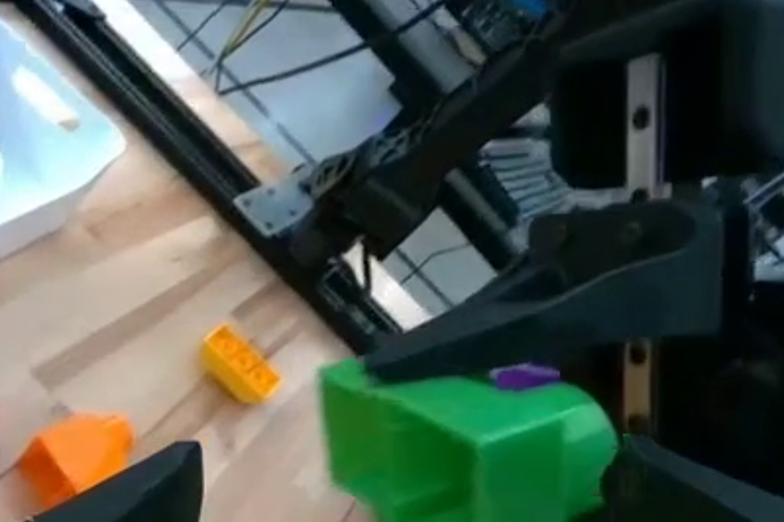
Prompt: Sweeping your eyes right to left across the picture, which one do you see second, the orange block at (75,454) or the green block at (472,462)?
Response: the orange block

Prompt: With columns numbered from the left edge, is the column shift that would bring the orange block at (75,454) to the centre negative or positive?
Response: positive

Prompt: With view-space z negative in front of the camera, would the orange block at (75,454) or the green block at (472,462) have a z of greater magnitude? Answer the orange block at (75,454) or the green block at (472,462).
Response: the orange block

